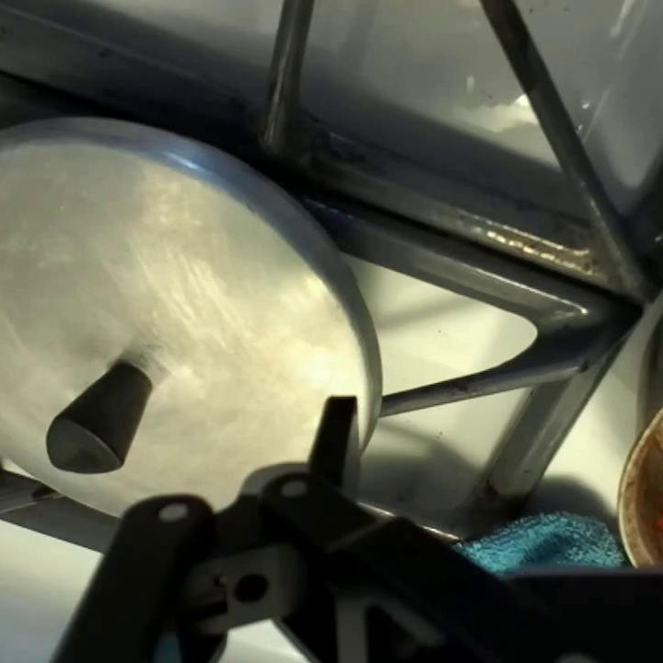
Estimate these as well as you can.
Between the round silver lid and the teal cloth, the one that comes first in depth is the round silver lid.
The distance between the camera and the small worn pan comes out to 8in.
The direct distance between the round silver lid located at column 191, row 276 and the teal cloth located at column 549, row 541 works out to 6in.
